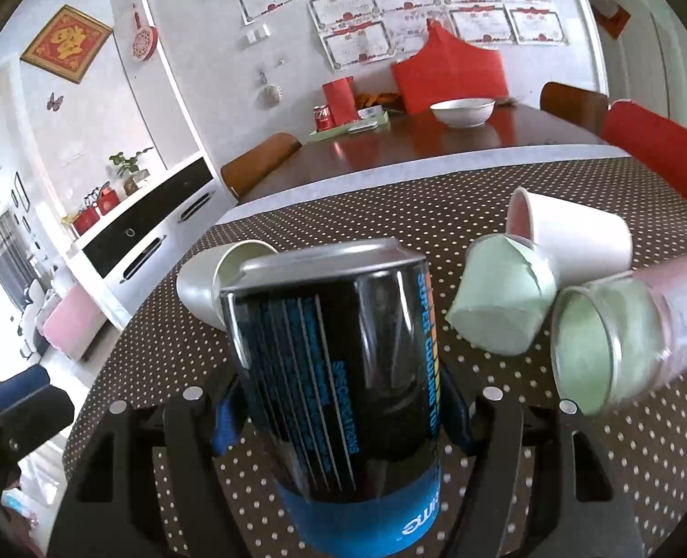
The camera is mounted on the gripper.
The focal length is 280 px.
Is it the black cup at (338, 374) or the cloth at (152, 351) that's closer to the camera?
The black cup
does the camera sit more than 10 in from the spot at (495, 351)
No
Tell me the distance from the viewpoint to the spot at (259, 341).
64 mm
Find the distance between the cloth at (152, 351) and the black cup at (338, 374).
313 mm
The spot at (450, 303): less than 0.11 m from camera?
No
